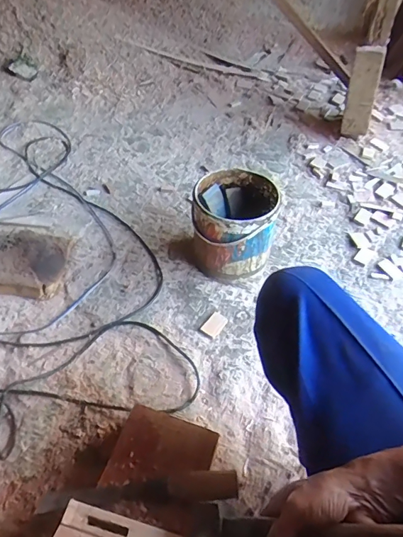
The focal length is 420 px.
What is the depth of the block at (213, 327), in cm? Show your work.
Opposite edges: (223, 315), (205, 335)
True size ≈ 5.5 cm
Size in the image = √((223 - 205)² + (335 - 315)²) = 27 px
Distance from the camera = focal length · true size / size in the image = 420 · 5.5 / 27 = 85.6 cm
